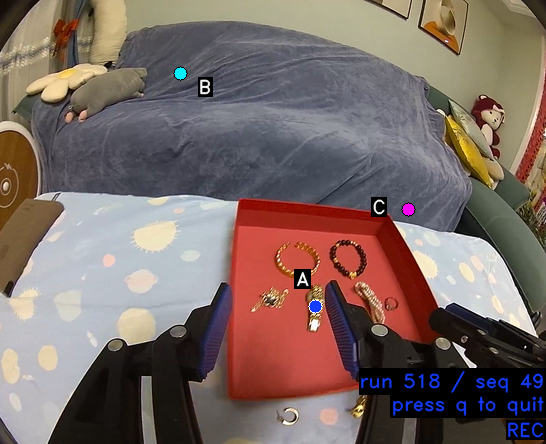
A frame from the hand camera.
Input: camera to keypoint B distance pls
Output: 0.937m
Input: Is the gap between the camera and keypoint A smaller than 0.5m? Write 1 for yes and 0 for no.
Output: 1
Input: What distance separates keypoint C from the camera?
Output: 0.847m
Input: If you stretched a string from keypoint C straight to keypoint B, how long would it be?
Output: 1.320m
